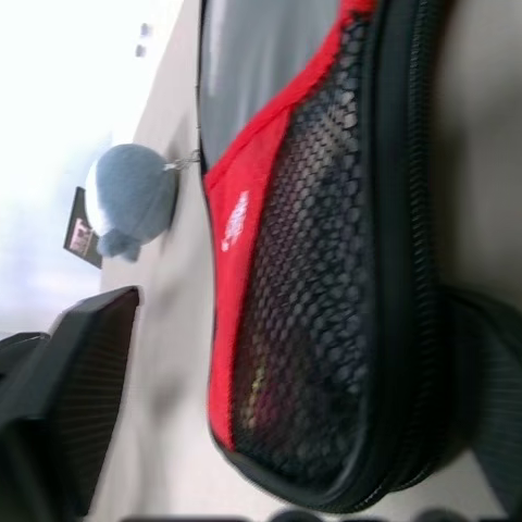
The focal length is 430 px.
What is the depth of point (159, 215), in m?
0.341
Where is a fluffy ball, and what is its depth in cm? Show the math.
Position in the image: (133, 201)
Endpoints: (112, 256), (146, 147)
Size in the image = √((146 - 112)² + (256 - 147)²) = 114 px
Actual size ≈ 8.9 cm
Distance = focal length × actual size / size in the image = 430 × 8.9 / 114 = 33.6 cm
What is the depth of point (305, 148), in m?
0.112
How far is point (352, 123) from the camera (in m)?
0.096
